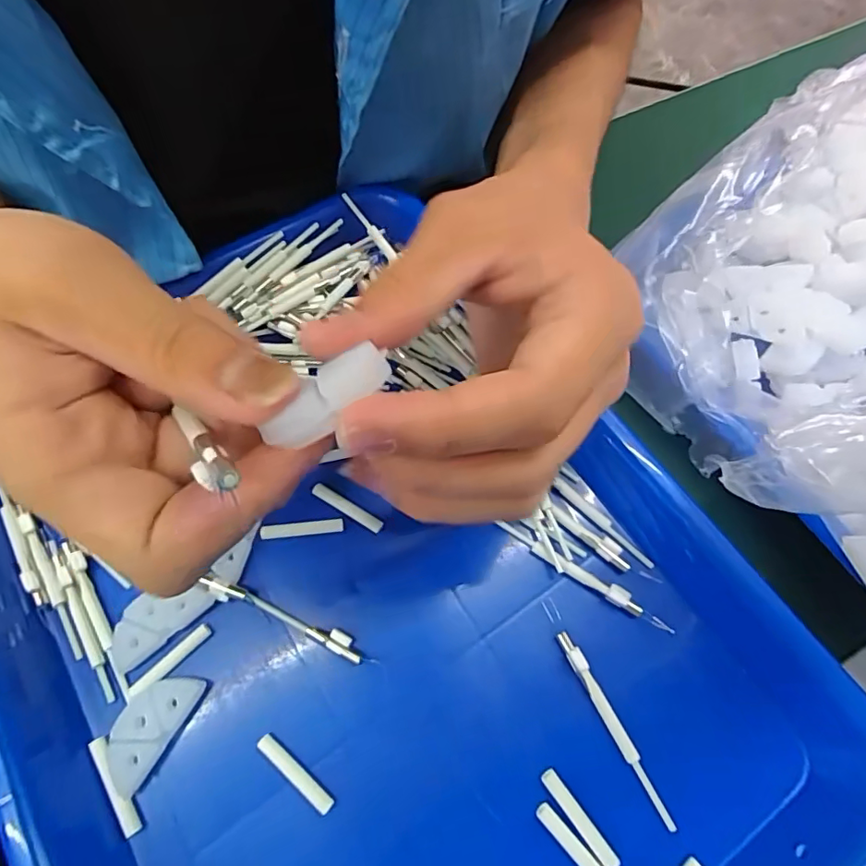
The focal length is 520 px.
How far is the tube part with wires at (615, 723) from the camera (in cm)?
19.1
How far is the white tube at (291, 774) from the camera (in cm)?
18.3
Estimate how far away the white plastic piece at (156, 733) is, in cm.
18.7
